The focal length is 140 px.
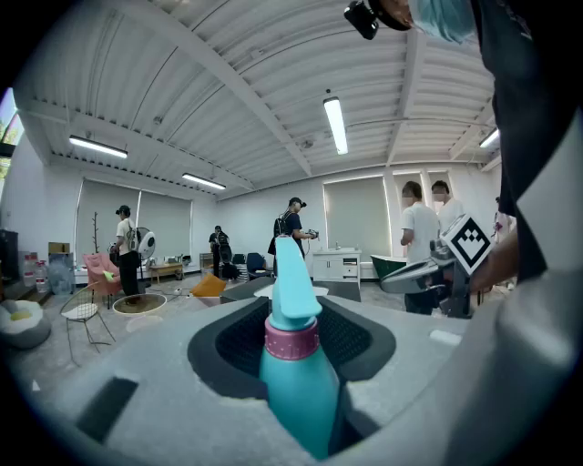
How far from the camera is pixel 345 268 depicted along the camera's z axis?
108.35 inches

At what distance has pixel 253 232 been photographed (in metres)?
4.33

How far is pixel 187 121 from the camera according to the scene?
1507mm

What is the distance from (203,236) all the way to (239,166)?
118.05 inches

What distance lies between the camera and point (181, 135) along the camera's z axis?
1.74m

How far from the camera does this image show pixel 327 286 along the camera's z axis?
0.91 meters

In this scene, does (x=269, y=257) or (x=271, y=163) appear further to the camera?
(x=269, y=257)

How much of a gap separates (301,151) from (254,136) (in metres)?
1.05

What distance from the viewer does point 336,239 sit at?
11.225ft

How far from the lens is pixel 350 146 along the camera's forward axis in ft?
8.28

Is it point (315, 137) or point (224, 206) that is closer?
point (315, 137)

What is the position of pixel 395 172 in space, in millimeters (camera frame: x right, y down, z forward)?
(2661, -1478, 2858)

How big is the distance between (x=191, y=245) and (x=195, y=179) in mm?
2523

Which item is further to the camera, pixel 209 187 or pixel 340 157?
pixel 209 187

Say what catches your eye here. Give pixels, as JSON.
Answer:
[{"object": "spray bottle", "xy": [296, 373]}]

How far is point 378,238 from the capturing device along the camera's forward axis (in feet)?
9.98

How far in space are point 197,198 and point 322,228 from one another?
4.35 metres

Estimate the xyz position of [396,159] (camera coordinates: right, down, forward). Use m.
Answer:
(2.512, -1.687, 2.592)
